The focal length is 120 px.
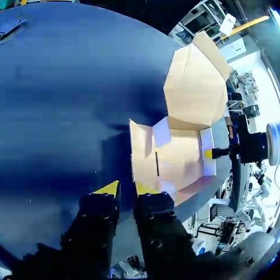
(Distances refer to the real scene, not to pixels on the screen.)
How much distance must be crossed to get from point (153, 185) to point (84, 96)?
0.599ft

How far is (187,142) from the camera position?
28.6 cm

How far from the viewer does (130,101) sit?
0.676 ft

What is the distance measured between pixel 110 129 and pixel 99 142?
2.7cm

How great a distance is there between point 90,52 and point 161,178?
0.889ft

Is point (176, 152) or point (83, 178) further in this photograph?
point (176, 152)

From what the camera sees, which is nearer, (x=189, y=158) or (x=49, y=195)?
(x=49, y=195)

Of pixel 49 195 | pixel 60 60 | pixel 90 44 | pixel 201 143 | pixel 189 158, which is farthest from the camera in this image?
pixel 201 143

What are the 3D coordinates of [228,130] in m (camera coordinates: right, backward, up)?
(2.962, -3.296, 0.290)

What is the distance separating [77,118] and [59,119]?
2.6 cm

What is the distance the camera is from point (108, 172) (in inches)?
6.40

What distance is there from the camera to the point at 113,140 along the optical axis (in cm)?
17.4

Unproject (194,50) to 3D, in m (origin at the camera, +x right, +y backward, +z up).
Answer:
(0.096, -0.151, 0.147)

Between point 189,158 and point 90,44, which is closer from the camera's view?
point 90,44

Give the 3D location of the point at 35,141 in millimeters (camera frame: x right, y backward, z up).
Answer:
(-125, -110, -3)

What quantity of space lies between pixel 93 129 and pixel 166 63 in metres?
0.303

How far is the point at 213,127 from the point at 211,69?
299mm

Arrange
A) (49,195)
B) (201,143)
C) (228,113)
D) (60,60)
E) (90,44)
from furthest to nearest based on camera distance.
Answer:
(228,113) > (201,143) > (90,44) > (60,60) > (49,195)

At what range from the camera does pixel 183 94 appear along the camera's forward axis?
18.5 cm

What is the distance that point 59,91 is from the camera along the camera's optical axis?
0.136m

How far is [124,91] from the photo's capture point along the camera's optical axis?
20.2 cm

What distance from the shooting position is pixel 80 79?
157mm

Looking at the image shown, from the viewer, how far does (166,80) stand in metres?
0.154
